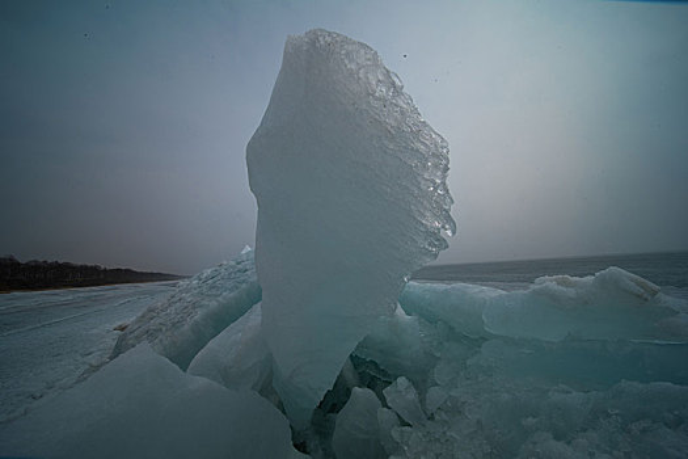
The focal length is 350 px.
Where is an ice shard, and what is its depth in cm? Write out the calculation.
Position in the image: (337, 207)
Edge pixels: (305, 424), (357, 42)
Span in the image = √((357 − 305)² + (424 − 42)²) = 386 px
Physical span ≈ 125.0 cm
Depth = focal length × physical span ÷ span in the image = 350 × 125.0 ÷ 386 = 113.3 cm
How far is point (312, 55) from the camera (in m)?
1.12
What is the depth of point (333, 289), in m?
1.12
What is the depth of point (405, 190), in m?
1.16
